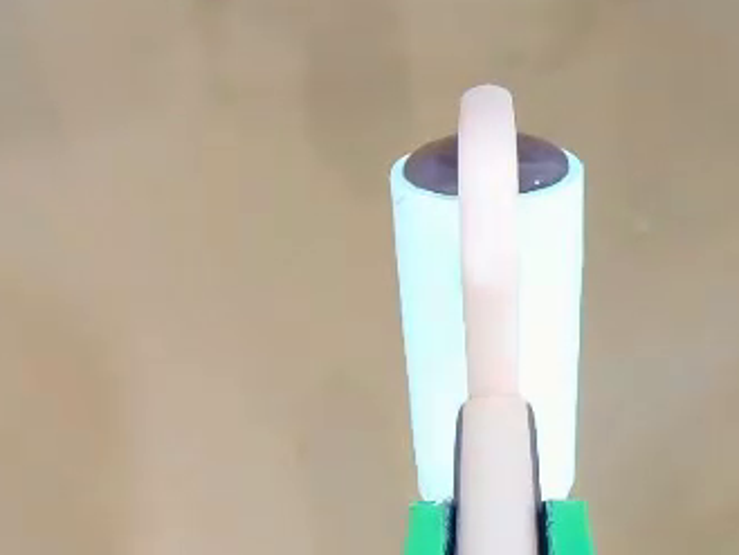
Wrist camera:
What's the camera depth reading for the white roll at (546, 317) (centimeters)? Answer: Somewhere near 18.8 cm.
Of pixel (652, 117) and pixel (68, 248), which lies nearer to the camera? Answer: Pixel (68, 248) is nearer.
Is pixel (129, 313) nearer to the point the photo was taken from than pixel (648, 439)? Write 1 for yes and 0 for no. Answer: 1
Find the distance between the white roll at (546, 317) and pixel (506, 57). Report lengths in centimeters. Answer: Roughly 24.8 cm.
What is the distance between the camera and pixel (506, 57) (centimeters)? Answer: That's 40.2 cm.
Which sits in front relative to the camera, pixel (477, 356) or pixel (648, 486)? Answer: Pixel (477, 356) is nearer.
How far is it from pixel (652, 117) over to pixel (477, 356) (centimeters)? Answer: It comes to 31.5 cm.
